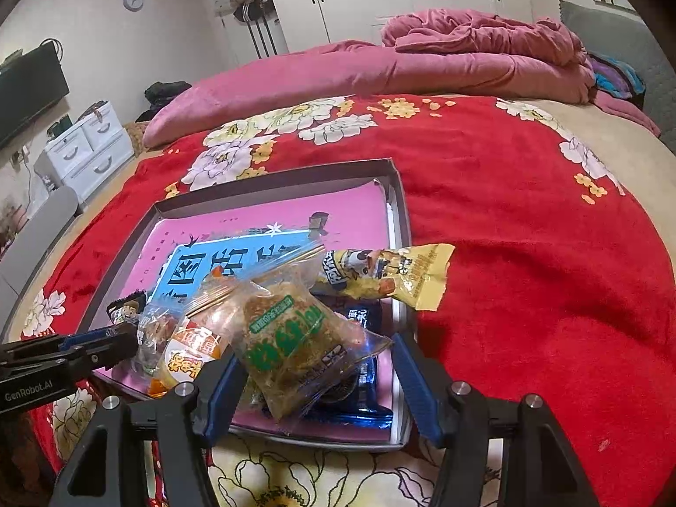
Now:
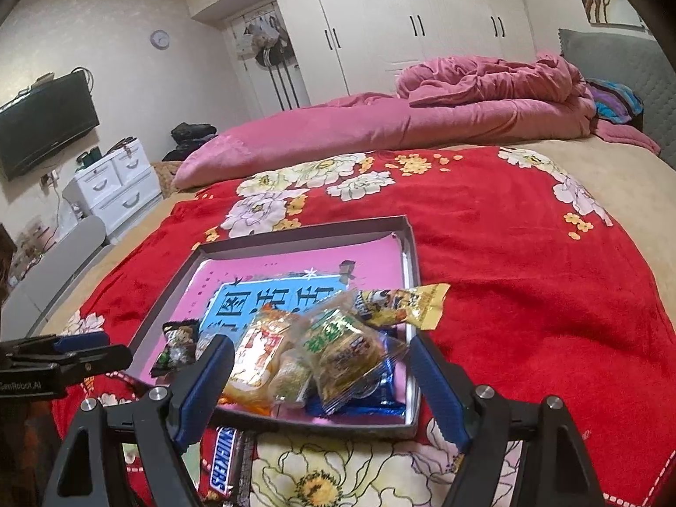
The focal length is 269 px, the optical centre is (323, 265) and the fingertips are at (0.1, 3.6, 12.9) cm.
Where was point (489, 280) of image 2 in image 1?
[497, 242]
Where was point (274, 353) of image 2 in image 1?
[223, 334]
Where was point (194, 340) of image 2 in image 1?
[139, 316]
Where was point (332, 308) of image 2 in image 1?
[296, 274]
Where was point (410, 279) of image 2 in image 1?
[397, 237]
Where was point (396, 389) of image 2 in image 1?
[379, 391]
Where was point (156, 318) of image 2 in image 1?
[107, 291]
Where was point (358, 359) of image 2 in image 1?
[328, 350]
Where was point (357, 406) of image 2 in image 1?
[329, 411]
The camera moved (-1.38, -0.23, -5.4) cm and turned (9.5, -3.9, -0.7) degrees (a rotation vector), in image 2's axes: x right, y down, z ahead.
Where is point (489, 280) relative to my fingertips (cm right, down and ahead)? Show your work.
Same point in image 1: (497, 242)
Lens distortion: large, but it mostly cancels out here
Corrected for the turn = (497, 242) rotated by (-9.5, 3.9, 0.7) degrees = (524, 289)
Parallax in x = 524 - 489 = 35 px
Pixels from centre = 524 - 323 = 201 px
Depth = (focal length · move right - pixels from centre · move ahead) / parallax = (269 · (-1.38) - 201 · (-5.4)) / 35 = (-371.22 - (-1085.4)) / 35 = 714.18 / 35 = 20.4 cm
Right of the camera ≈ 14.6 cm
Down from the camera ≈ 1.3 cm
From the fingertips = (right, down, depth) - fingertips = (14.6, 1.3, 20.4) - (0.1, 3.6, 12.9) = (14.5, -2.3, 7.5) cm
Is that point where the fingertips would close? no
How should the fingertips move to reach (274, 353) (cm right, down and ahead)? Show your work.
Same point in image 1: (223, 334)
Lens distortion: too large to triangulate
Depth by eye ≈ 20.3 cm
Right of the camera ≈ -3.8 cm
Down from the camera ≈ 7.0 cm
From the fingertips = (right, down, depth) - fingertips = (-3.8, 7.0, 20.3) - (0.1, 3.6, 12.9) = (-3.9, 3.4, 7.4) cm
Is that point where the fingertips would close? no
